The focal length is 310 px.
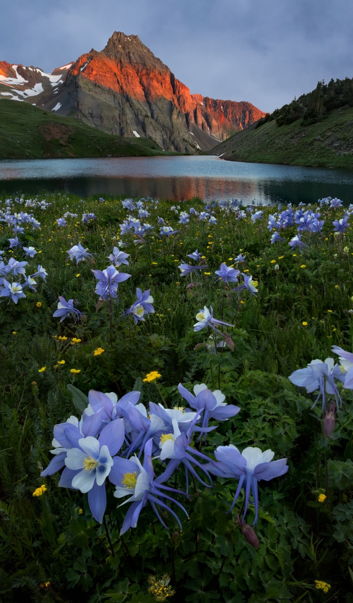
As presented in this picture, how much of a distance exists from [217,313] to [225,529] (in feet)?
6.97

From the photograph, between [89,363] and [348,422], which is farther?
[89,363]

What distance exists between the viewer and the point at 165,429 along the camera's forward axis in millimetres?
938

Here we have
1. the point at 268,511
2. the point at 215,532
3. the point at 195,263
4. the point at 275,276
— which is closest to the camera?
the point at 215,532

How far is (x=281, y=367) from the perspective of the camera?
2406mm

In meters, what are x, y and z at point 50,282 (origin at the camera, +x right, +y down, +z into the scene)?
(-1.77, -0.26, 4.34)

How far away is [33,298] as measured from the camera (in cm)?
359

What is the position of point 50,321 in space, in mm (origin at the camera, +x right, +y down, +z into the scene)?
(-1414, 227, 3463)

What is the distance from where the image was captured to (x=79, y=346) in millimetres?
2375

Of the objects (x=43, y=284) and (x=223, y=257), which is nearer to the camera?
(x=43, y=284)

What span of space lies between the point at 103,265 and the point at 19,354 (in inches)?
104

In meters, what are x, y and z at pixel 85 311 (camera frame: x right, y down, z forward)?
(-1.15, 0.13, 3.88)

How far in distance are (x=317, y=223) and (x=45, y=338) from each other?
12.1 feet

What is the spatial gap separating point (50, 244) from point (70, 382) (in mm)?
4994

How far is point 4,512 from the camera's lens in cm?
147

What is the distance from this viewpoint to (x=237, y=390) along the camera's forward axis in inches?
72.7

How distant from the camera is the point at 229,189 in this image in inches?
823

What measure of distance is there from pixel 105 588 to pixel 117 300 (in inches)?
89.9

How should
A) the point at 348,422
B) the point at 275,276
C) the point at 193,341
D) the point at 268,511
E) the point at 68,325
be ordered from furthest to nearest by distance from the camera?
the point at 275,276 > the point at 68,325 > the point at 193,341 > the point at 348,422 > the point at 268,511

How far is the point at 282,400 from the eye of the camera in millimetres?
1802

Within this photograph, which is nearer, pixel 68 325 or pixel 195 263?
pixel 68 325

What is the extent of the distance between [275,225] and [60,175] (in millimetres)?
30631

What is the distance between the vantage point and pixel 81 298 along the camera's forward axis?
401cm
